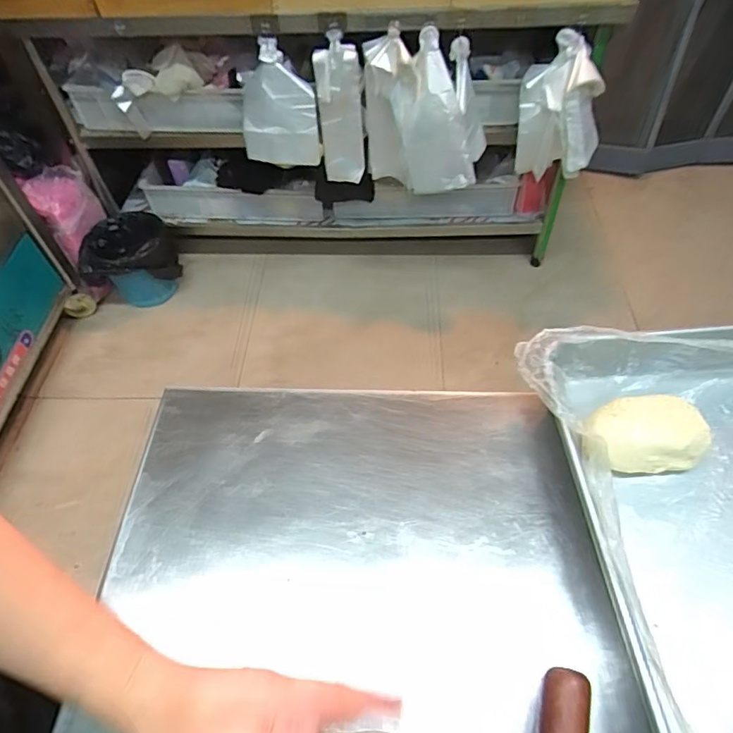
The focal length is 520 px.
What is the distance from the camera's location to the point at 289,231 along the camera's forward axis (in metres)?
1.713

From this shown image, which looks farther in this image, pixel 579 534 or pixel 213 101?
pixel 213 101

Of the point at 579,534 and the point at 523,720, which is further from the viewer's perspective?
the point at 579,534

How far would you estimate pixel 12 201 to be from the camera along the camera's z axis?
1.397 m

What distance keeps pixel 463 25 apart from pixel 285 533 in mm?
1237

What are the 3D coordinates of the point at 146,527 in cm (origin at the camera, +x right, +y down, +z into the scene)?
(-17.2, 12.6, 40.6)

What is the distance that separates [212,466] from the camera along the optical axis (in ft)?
1.440

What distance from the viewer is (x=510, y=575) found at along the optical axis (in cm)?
38.3

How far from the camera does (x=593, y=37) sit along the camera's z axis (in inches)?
48.08

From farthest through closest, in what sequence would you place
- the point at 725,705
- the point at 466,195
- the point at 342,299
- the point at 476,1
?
the point at 342,299 → the point at 466,195 → the point at 476,1 → the point at 725,705

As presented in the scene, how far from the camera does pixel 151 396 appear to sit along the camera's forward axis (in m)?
1.544

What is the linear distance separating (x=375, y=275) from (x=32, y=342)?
1.072m

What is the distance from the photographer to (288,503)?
0.418 metres

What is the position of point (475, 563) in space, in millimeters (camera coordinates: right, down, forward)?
(81, 147, 388)

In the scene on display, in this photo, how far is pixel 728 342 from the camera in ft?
1.458

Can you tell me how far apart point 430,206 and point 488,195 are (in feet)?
0.598

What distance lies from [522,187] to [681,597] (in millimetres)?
1398

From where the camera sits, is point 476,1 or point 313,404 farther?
point 476,1

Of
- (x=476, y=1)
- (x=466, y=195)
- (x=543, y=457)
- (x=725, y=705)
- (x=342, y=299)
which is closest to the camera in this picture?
(x=725, y=705)

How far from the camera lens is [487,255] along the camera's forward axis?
1.880 m

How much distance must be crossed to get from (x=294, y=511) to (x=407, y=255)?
1.537 metres

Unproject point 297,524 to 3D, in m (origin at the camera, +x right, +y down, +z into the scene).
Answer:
(-0.054, 0.124, 0.407)

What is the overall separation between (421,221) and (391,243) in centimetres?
18.0
